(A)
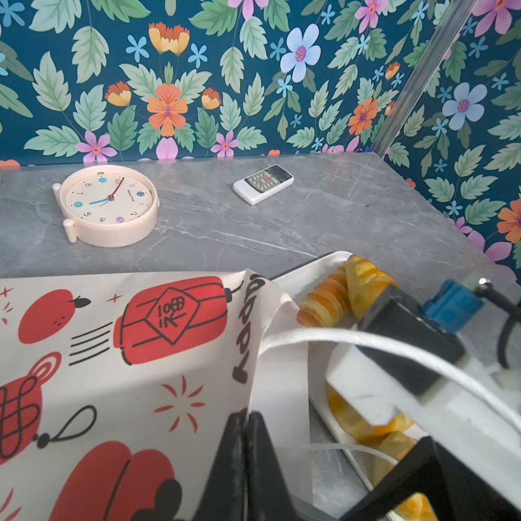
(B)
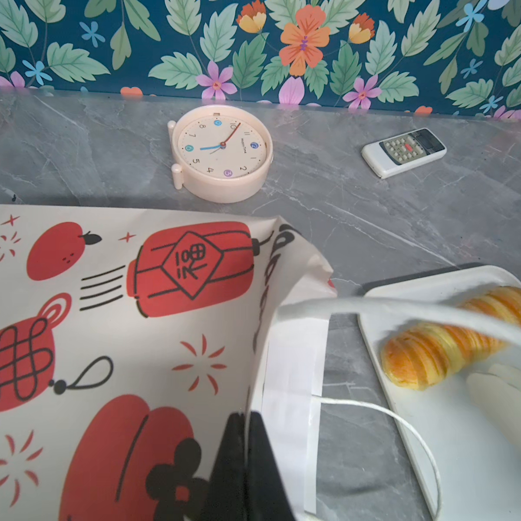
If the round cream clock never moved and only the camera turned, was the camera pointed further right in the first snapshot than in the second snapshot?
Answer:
Yes
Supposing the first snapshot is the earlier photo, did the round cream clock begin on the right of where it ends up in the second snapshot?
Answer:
No
